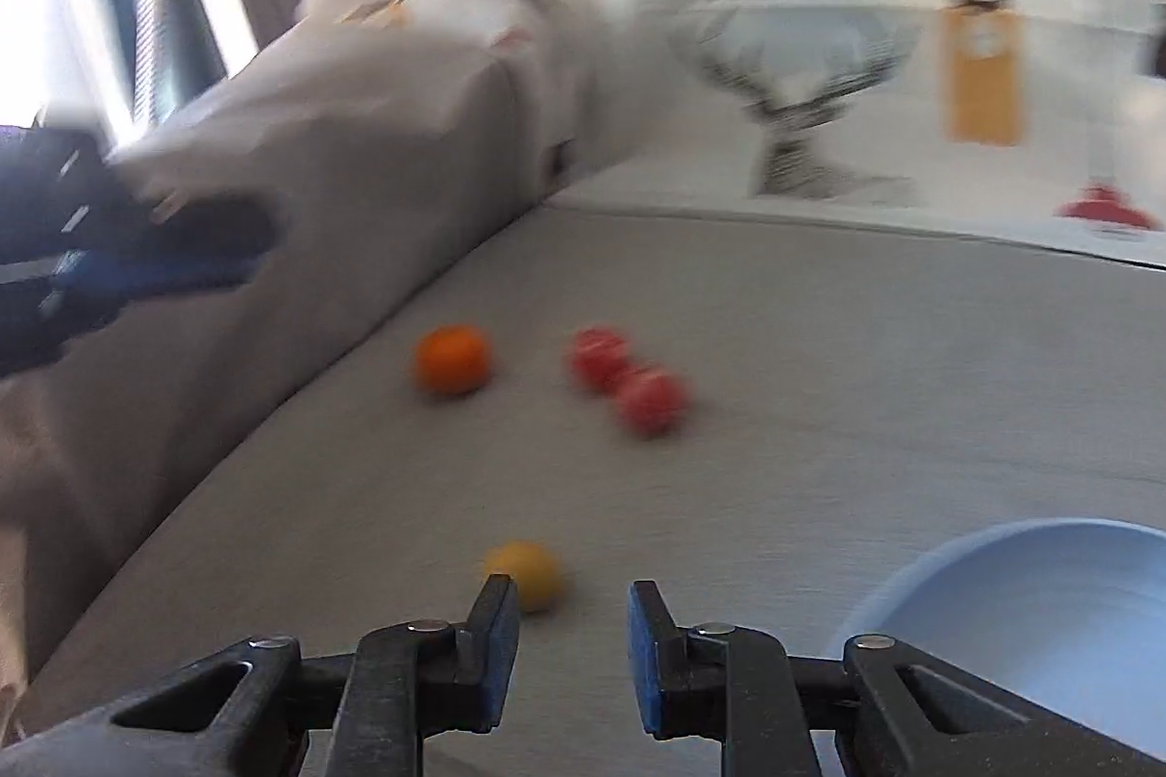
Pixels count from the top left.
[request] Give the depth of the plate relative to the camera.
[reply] 204 millimeters.
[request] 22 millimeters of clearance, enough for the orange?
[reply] Nope.
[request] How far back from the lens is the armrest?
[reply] 355 millimeters.
